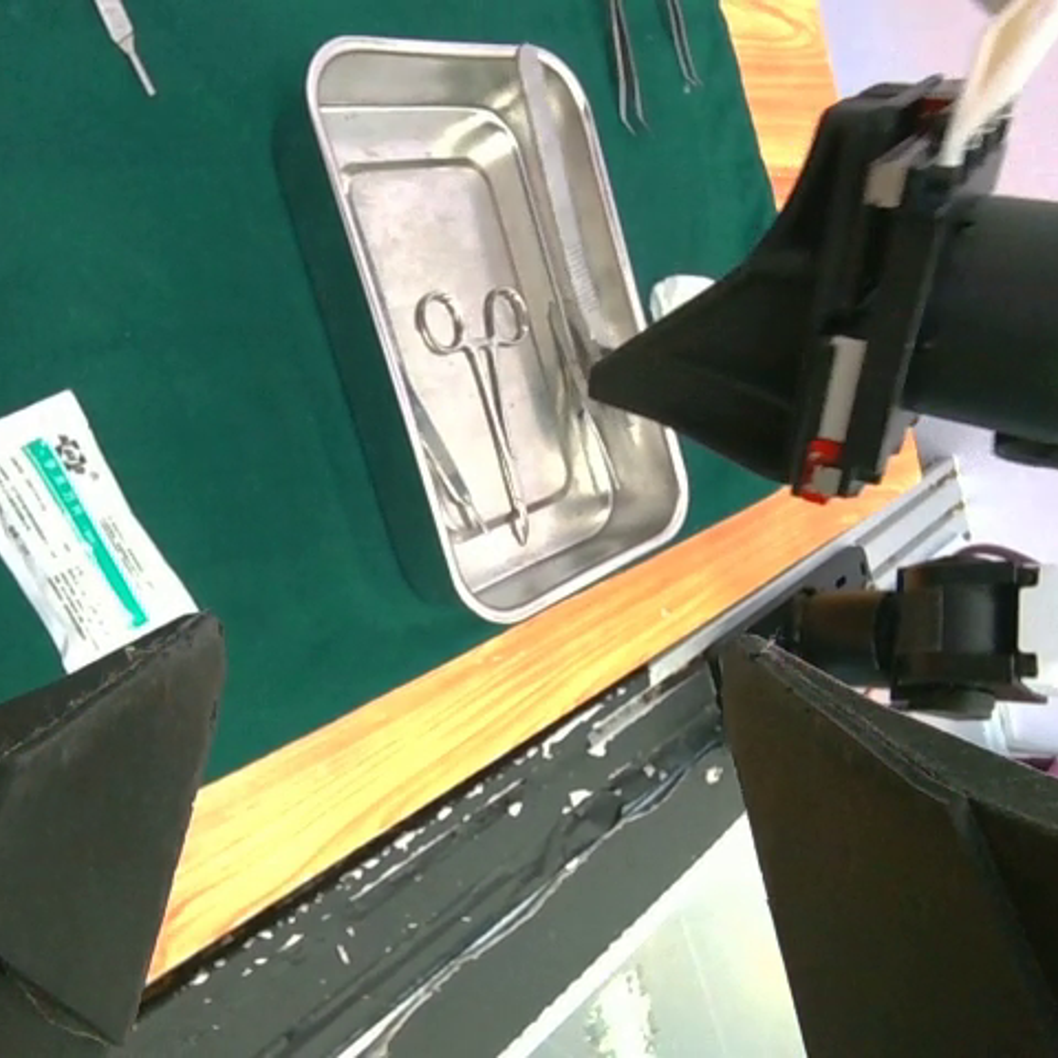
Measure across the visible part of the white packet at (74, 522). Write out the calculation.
Real size ≈ 4.3 cm
Edge pixels: (5, 563), (121, 495)
Apparent size = √((121 - 5)² + (563 - 495)²) = 134 px
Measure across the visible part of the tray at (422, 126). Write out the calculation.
Real size ≈ 23.5 cm
Edge pixels: (420, 43), (585, 585)
Apparent size = √((585 - 420)² + (585 - 43)²) = 567 px
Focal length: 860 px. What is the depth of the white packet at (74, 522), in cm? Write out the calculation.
Depth = focal length · real size / apparent size = 860 · 4.3 / 134 = 27.6 cm
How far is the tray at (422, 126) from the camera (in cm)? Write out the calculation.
Depth = focal length · real size / apparent size = 860 · 23.5 / 567 = 35.6 cm
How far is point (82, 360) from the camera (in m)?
0.30
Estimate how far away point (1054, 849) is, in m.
0.06
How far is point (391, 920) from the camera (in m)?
0.36
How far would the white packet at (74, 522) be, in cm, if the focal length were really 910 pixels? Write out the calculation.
Depth = focal length · real size / apparent size = 910 · 4.3 / 134 = 29.2 cm
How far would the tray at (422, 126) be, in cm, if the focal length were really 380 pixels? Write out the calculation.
Depth = focal length · real size / apparent size = 380 · 23.5 / 567 = 15.7 cm
